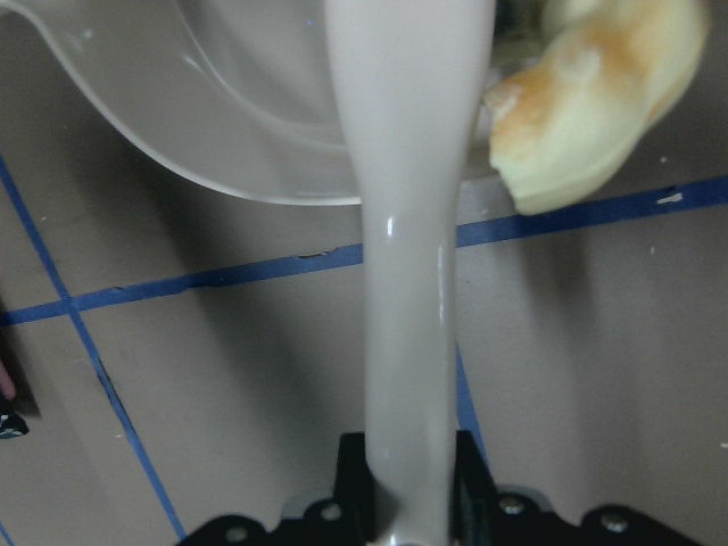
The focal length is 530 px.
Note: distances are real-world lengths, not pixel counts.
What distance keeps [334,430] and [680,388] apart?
6.76 inches

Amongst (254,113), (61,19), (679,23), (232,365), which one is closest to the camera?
(679,23)

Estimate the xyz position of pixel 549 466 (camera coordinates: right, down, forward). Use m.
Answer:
(0.089, 0.093, 0.255)

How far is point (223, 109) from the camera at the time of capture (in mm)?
230

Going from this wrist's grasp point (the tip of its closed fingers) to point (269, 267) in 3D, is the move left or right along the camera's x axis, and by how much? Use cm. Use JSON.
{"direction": "left", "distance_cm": 6.1}

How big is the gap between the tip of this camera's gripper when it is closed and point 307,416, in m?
0.148

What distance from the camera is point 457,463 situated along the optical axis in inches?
5.49

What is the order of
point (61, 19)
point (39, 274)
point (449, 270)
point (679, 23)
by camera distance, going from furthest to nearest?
point (39, 274) → point (61, 19) → point (679, 23) → point (449, 270)

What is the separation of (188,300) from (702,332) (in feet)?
0.818

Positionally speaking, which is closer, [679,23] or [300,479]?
[679,23]

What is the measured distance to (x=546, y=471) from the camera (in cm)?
25.7

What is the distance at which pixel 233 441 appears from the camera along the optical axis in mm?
329

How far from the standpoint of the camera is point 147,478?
0.377m

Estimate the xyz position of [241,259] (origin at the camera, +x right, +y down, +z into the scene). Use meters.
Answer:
(-0.064, -0.008, 0.273)

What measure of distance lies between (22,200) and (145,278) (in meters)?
0.092

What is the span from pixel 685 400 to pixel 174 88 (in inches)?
9.86

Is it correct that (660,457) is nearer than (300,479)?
Yes

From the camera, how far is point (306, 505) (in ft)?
0.381

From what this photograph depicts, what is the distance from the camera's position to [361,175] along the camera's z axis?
128 mm

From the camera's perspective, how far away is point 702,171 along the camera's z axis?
187 millimetres

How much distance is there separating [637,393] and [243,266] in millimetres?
194

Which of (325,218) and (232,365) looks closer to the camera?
(325,218)

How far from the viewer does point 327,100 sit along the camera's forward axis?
8.64 inches

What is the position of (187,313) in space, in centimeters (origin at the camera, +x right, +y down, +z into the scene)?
(-10.2, 2.2, 30.1)

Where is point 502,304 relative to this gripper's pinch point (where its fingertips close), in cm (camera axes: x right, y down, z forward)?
(4.8, -4.5, 7.2)

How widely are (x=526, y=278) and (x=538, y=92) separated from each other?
0.099 meters

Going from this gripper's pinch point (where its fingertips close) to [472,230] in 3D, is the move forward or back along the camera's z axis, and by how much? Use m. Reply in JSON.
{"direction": "forward", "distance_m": 0.064}
